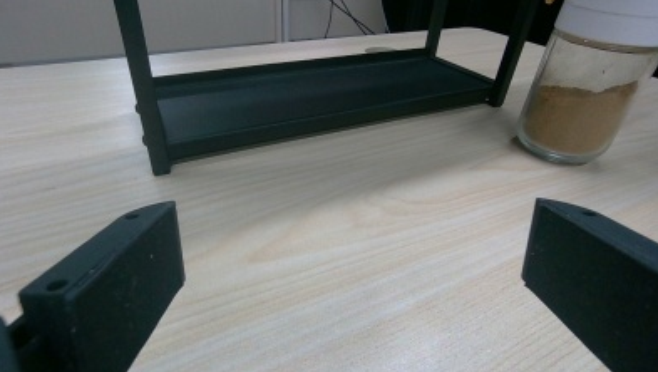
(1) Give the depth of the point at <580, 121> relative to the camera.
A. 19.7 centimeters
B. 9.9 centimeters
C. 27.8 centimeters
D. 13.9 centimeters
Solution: A.
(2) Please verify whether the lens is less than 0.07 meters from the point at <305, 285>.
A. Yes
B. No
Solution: B.
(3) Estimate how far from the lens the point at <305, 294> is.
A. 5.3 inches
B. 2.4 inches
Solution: A.
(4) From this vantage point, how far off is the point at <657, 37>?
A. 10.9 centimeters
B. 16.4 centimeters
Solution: B.
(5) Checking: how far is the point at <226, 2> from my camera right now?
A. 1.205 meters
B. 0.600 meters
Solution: A.
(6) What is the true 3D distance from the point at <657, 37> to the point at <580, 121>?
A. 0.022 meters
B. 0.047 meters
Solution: B.
